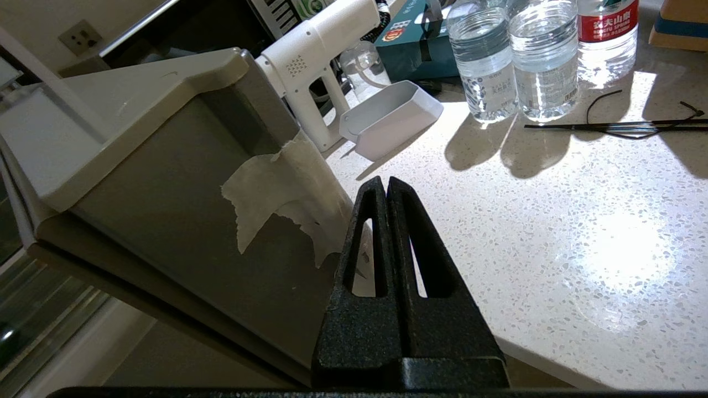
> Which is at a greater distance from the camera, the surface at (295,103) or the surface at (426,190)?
The farther one is the surface at (295,103).
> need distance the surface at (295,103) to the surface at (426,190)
That's roughly 0.310 meters.
